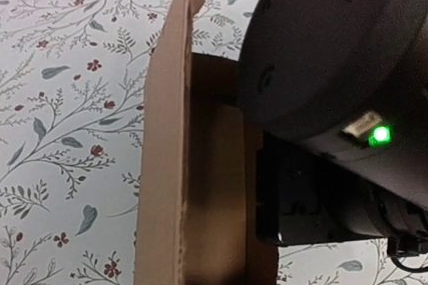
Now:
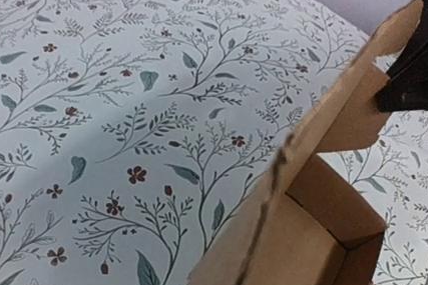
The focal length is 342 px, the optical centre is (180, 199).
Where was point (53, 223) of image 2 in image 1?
[53, 272]
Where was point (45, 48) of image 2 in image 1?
[89, 65]
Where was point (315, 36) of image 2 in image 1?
hidden
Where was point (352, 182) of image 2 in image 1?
[378, 282]
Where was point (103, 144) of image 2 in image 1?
[119, 196]
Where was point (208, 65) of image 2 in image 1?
hidden
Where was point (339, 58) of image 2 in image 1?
hidden
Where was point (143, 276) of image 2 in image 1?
out of view
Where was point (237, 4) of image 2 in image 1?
hidden
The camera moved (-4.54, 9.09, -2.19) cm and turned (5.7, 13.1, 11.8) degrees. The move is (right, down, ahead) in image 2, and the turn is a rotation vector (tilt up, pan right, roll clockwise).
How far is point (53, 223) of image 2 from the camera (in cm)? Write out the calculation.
Match in image 1: (53, 272)
Lens distortion: too large to triangulate
Estimated depth ≈ 24.6 cm
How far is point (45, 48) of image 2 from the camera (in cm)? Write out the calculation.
Match in image 1: (89, 65)
Lens distortion: too large to triangulate
Estimated depth ≈ 34.4 cm
